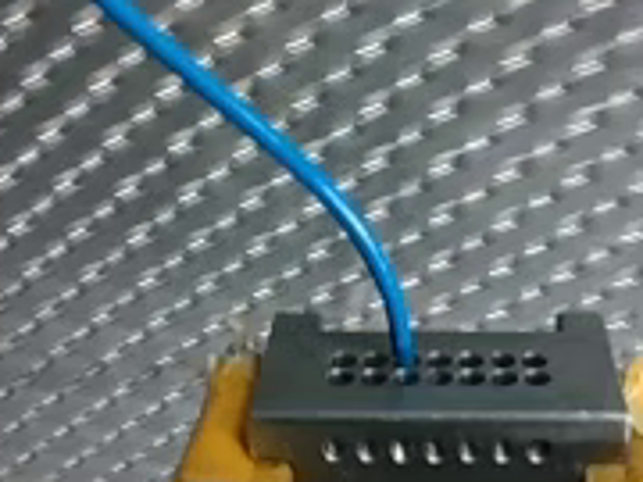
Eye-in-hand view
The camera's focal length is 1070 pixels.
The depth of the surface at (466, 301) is 35.9 cm.
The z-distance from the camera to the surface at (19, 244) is 37.7 cm.
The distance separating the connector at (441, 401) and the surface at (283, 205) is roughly 22.2 cm.
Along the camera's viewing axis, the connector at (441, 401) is 12.6 cm out.
